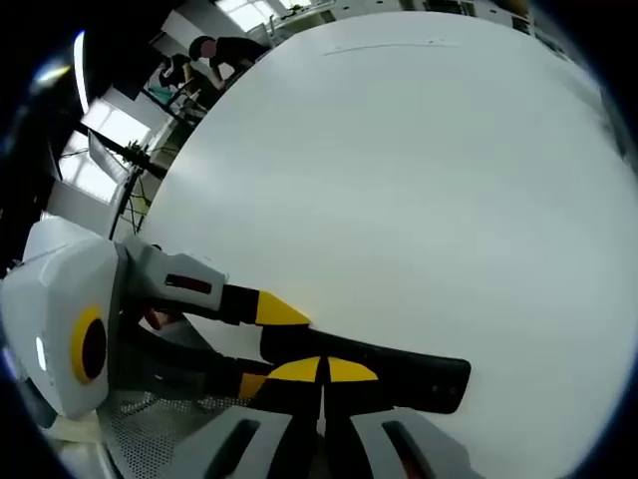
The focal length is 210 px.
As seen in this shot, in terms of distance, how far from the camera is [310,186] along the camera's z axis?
19.5 centimetres

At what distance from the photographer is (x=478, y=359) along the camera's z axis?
0.311 ft

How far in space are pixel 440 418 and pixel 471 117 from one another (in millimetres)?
264

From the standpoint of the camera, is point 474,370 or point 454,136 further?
point 454,136

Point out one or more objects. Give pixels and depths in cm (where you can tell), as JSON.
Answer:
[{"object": "tripod", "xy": [137, 159]}, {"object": "remote", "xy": [404, 367], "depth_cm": 11.0}]

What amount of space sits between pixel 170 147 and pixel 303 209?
6.967 feet

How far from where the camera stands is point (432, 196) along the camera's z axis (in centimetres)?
14.0

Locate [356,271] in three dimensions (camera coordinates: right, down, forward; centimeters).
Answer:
(2.6, 1.2, 15.2)

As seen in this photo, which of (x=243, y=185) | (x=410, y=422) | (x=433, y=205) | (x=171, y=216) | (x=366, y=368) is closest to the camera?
(x=410, y=422)

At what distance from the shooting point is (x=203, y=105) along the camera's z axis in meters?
1.481

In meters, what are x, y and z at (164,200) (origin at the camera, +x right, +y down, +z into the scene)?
(-0.402, -0.143, 0.420)

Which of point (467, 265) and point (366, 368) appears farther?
point (467, 265)

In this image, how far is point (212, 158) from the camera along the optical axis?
33.5 cm

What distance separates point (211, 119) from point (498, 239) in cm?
68.6

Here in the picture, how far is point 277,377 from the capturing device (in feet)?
0.256

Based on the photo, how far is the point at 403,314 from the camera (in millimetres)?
128

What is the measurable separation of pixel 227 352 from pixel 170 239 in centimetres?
26.7

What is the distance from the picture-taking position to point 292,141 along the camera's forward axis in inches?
9.16
